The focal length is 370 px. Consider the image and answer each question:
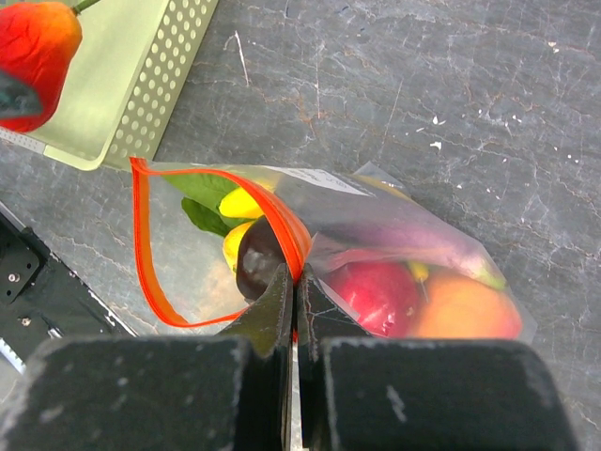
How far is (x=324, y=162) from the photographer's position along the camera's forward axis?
14.84 inches

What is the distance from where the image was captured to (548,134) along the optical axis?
0.34 metres

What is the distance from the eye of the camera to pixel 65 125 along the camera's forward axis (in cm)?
43.8

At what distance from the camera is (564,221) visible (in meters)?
0.33

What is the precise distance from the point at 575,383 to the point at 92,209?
1.698ft

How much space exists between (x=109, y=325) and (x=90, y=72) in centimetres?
30.0

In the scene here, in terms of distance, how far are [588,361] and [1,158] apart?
671 millimetres

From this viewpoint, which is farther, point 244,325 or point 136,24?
point 136,24

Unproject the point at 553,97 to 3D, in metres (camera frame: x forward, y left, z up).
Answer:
(0.343, -0.240, 0.122)

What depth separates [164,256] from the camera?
40.0cm

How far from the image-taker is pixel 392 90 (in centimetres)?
37.1

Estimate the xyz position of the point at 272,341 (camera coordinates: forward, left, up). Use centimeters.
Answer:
(7.5, 0.6, -2.3)

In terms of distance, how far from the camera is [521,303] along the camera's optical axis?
0.33 metres

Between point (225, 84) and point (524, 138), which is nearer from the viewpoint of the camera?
point (524, 138)

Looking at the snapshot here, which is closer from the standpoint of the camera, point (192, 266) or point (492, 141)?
point (492, 141)

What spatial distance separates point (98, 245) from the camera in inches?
16.39

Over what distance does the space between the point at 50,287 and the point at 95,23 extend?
0.32m
